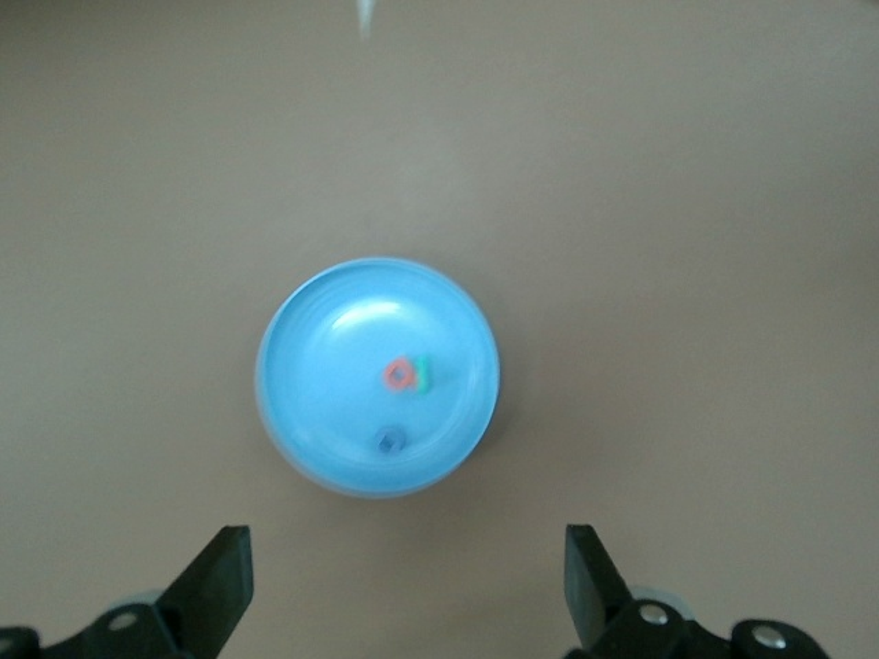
### Estimate how far from the lens the blue plate at (379, 367) is. (Unit: meters)
0.459 m from the camera.

### how wide the blue plate at (379, 367) is? (Unit: meters)
It measures about 0.201 m.

